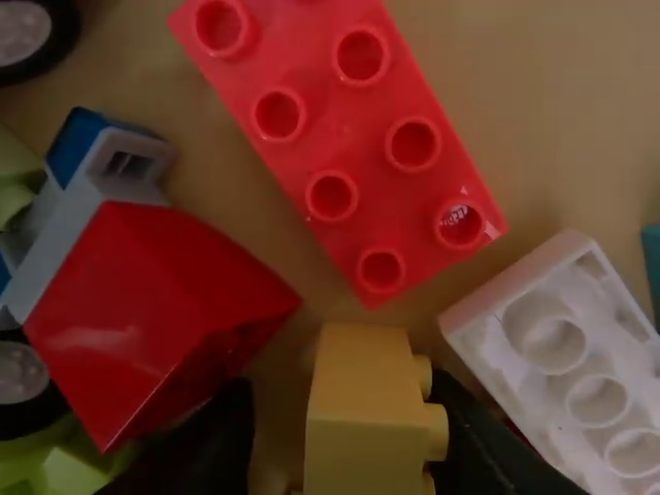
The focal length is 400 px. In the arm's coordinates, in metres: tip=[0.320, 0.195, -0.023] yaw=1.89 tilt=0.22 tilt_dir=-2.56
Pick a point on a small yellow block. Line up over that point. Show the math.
Small yellow block: pixel (366, 414)
Spot straight below the gripper: (340, 397)
Error right in the picture ≈ 0.006 m
Error up in the picture ≈ 0.015 m, ignoring height (the point only appears below the landing spot because of the viewpoint)
Picture right, in the arm's axes = (cos(yaw), sin(yaw)) = (cos(1.89), sin(1.89)) = (-0.314, 0.949)
Picture up, in the arm's axes = (-sin(yaw), cos(yaw)) = (-0.949, -0.314)
Move = error right * picture right + error up * picture up = 0.006 * (-0.314, 0.949) + 0.015 * (-0.949, -0.314) = (-0.016, 0.001) m
Target = tip + move = (0.320, 0.195) + (-0.016, 0.001) = (0.304, 0.196) m
Length of the move = sqrt((-0.016)^2 + 0.001^2) = 0.016 m
Lined up before moving (within 0.02 m)? 0.016 < 0.02, so yes
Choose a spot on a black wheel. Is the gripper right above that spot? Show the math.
Black wheel: pixel (26, 383)
Spot straight below the gripper: (340, 397)
Error right in the picture ≈ -0.056 m
Error up in the picture ≈ 0.015 m
Picture right, in the arm's axes = (cos(yaw), sin(yaw)) = (cos(1.89), sin(1.89)) = (-0.314, 0.949)
Picture up, in the arm's axes = (-sin(yaw), cos(yaw)) = (-0.949, -0.314)
Move = error right * picture right + error up * picture up = -0.056 * (-0.314, 0.949) + 0.015 * (-0.949, -0.314) = (0.003, -0.058) m
Target = tip + move = (0.320, 0.195) + (0.003, -0.058) = (0.323, 0.137) m
Length of the move = sqrt(0.003^2 + (-0.058)^2) = 0.058 m
Lined up (within 0.02 m)? 0.058 >= 0.02, so no
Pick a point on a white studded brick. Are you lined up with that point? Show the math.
White studded brick: pixel (583, 372)
Spot straight below the gripper: (340, 397)
Error right in the picture ≈ 0.049 m
Error up in the picture ≈ 0.012 m
Picture right, in the arm's axes = (cos(yaw), sin(yaw)) = (cos(1.89), sin(1.89)) = (-0.314, 0.949)
Picture up, in the arm's axes = (-sin(yaw), cos(yaw)) = (-0.949, -0.314)
Move = error right * picture right + error up * picture up = 0.049 * (-0.314, 0.949) + 0.012 * (-0.949, -0.314) = (-0.027, 0.043) m
Target = tip + move = (0.320, 0.195) + (-0.027, 0.043) = (0.293, 0.238) m
Length of the move = sqrt((-0.027)^2 + 0.043^2) = 0.051 m
Lined up (within 0.02 m)? 0.051 >= 0.02, so no
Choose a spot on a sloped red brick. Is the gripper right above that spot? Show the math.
Sloped red brick: pixel (156, 310)
Spot straight below the gripper: (340, 397)
Error right in the picture ≈ -0.026 m
Error up in the picture ≈ 0.033 m
Picture right, in the arm's axes = (cos(yaw), sin(yaw)) = (cos(1.89), sin(1.89)) = (-0.314, 0.949)
Picture up, in the arm's axes = (-sin(yaw), cos(yaw)) = (-0.949, -0.314)
Move = error right * picture right + error up * picture up = -0.026 * (-0.314, 0.949) + 0.033 * (-0.949, -0.314) = (-0.023, -0.035) m
Target = tip + move = (0.320, 0.195) + (-0.023, -0.035) = (0.297, 0.160) m
Length of the move = sqrt((-0.023)^2 + (-0.035)^2) = 0.042 m
Lined up (within 0.02 m)? 0.042 >= 0.02, so no
